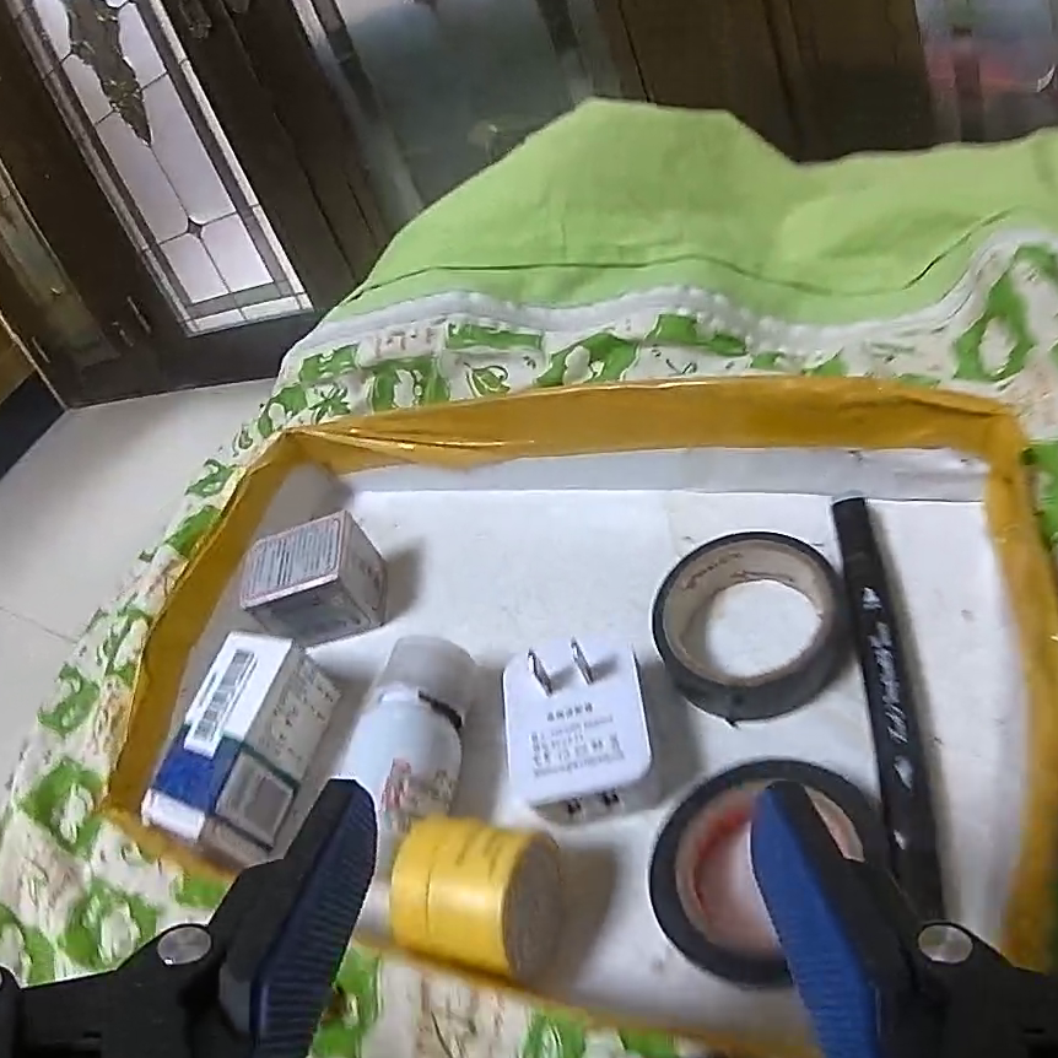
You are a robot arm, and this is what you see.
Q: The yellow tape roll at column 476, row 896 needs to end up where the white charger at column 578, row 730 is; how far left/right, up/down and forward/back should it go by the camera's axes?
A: right: 2.5cm / up: 3.4cm / forward: 3.8cm
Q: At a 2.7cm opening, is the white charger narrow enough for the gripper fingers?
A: no
